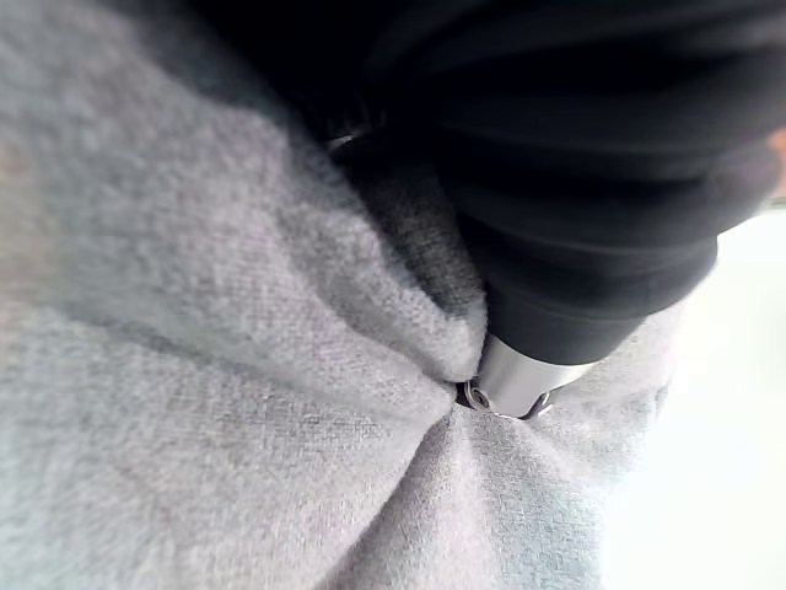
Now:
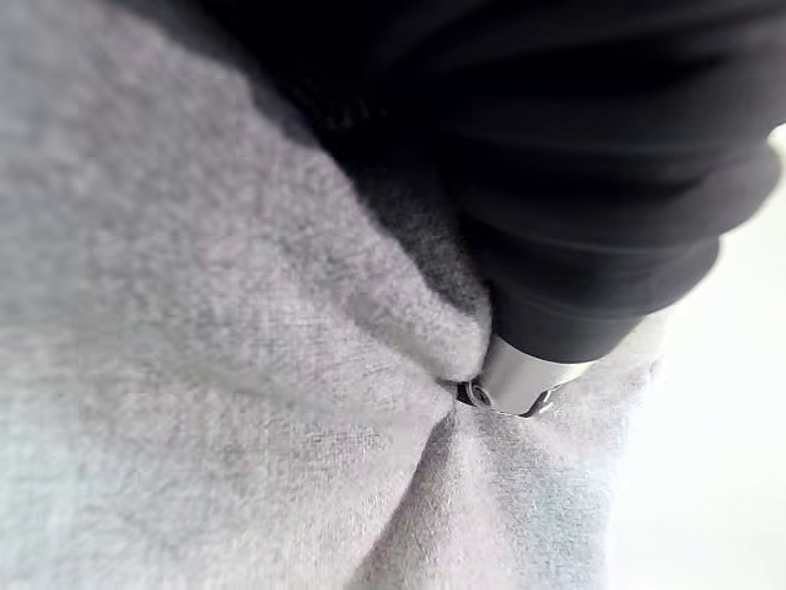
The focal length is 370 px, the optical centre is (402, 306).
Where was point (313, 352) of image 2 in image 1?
moved
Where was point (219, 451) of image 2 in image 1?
moved
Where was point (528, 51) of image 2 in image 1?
on the gripper
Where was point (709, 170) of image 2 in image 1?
on the gripper
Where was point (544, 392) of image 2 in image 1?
on the gripper
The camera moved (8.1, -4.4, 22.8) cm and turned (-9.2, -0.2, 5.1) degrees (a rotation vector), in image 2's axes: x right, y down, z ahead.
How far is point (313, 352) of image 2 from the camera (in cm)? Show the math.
In image 1: it moved, so can't triangulate
Estimated depth ~ 6.1 cm
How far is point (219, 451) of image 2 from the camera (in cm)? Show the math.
In image 1: it moved, so can't triangulate
Estimated depth ~ 6.0 cm
